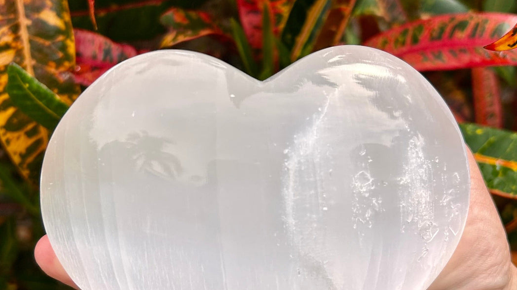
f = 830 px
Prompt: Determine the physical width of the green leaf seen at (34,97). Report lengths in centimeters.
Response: 1.2 centimeters

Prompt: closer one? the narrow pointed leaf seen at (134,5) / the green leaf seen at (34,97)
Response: the green leaf

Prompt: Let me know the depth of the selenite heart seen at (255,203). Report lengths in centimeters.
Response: 24.3 centimeters

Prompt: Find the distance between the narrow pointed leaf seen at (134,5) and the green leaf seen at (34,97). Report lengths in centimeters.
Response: 9.5 centimeters

